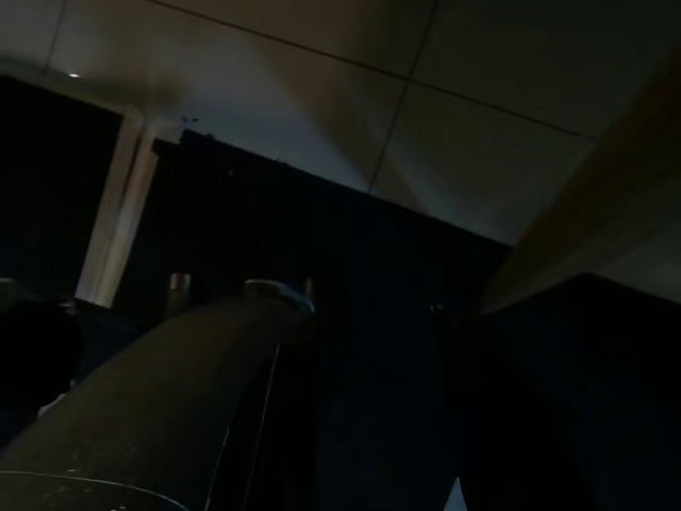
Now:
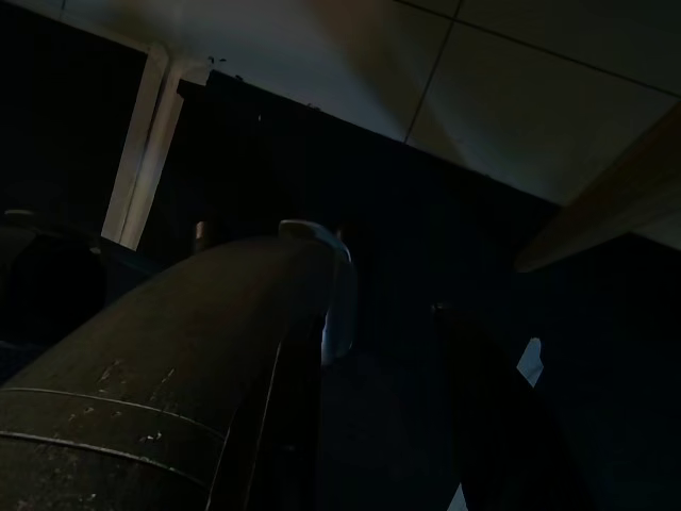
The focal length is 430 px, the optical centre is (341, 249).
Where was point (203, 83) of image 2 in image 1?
[177, 141]
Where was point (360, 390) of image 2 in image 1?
[334, 435]
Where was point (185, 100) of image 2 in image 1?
[160, 158]
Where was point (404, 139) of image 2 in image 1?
[368, 190]
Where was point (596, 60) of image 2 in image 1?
[540, 115]
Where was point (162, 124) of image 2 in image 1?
[137, 180]
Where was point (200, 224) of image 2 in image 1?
[174, 275]
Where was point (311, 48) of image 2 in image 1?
[277, 108]
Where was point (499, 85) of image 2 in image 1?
[454, 139]
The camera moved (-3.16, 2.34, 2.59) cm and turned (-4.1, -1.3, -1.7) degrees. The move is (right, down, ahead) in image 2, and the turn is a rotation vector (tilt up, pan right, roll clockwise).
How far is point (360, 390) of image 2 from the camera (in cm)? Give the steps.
Same point in image 1: (334, 435)
Lens distortion: small
Corrected for the turn = (334, 435) rotated by (4.1, 1.3, 1.7) degrees = (339, 399)
Parallax in x = 339 − 360 = -21 px
Pixels from centre = 339 − 341 = -2 px
Depth = (focal length × move right − pixels from centre × move ahead) / parallax = (430 × (-3.16) − (-2) × 2.59) / (-21) = (-1358.8 − (-5.18)) / (-21) = -1353.62 / (-21) = 64.5 cm
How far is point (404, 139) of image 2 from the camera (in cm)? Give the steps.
Same point in image 1: (368, 190)
Lens distortion: small
Corrected for the turn = (368, 190) rotated by (4.1, 1.3, 1.7) degrees = (380, 159)
Parallax in x = 380 − 404 = -24 px
Pixels from centre = 380 − 341 = 39 px
Depth = (focal length × move right − pixels from centre × move ahead) / parallax = (430 × (-3.16) − 39 × 2.59) / (-24) = (-1358.8 − 101.01) / (-24) = -1459.81 / (-24) = 60.8 cm
